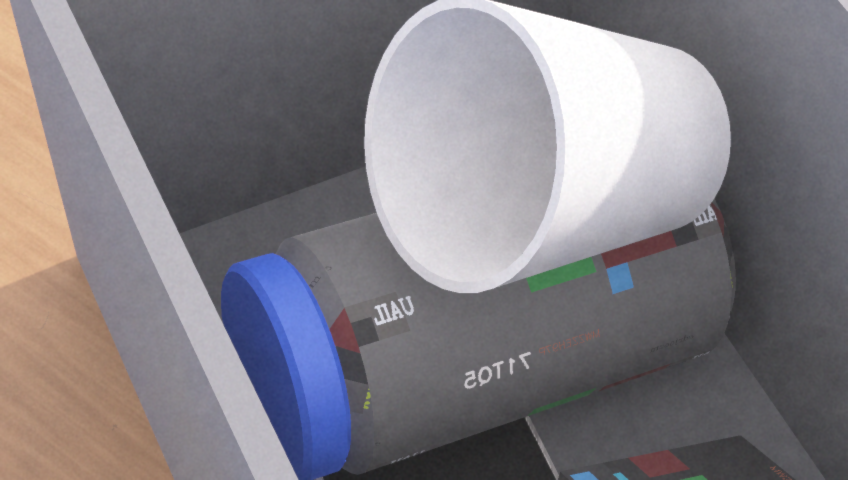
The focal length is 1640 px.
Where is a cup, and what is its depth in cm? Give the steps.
Pixel: (498, 142)
Opposite edges: (366, 119), (707, 206)
Apparent size = √((707 − 366)² + (206 − 119)²) = 352 px
Physical size ≈ 10.0 cm
Depth = focal length × physical size ÷ apparent size = 1640 × 10.0 ÷ 352 = 46.6 cm
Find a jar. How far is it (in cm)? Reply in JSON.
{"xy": [451, 358], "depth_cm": 47.5}
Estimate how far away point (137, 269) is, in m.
0.415
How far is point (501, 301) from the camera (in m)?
0.480
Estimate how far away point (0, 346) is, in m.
0.563
